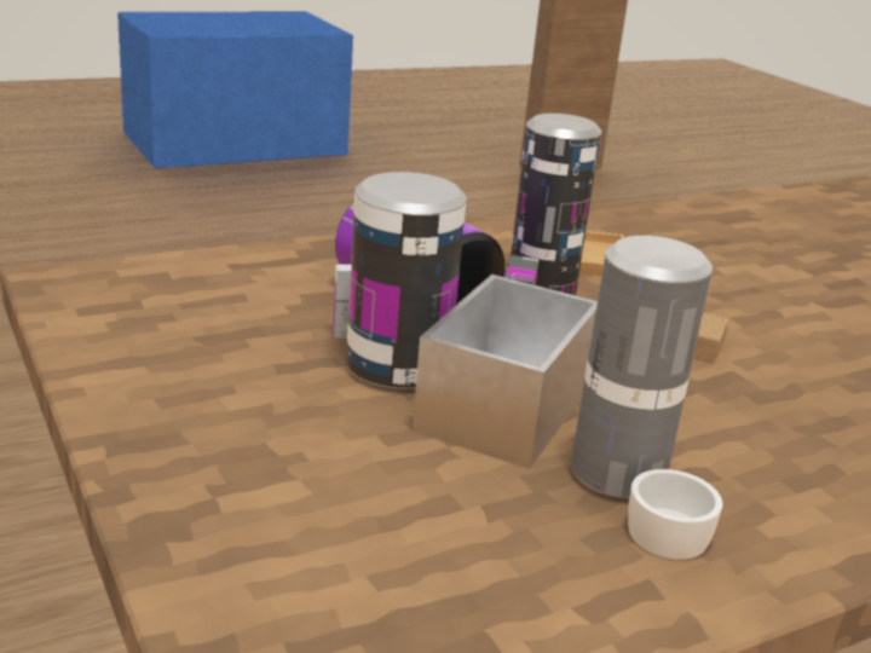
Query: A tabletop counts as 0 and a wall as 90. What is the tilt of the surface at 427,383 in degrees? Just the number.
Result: 90
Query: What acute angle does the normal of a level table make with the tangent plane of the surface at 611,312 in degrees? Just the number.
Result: 0
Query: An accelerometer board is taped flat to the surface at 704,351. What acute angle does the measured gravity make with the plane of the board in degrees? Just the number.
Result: 0
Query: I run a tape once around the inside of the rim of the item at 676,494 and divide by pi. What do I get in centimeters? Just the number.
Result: 3.9
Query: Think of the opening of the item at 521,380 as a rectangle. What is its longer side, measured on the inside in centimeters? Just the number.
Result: 9.8
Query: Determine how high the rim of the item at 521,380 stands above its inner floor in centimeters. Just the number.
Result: 5.8
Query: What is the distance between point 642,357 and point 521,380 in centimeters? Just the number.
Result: 7.1
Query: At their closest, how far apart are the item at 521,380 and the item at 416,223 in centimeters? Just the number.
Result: 0.8
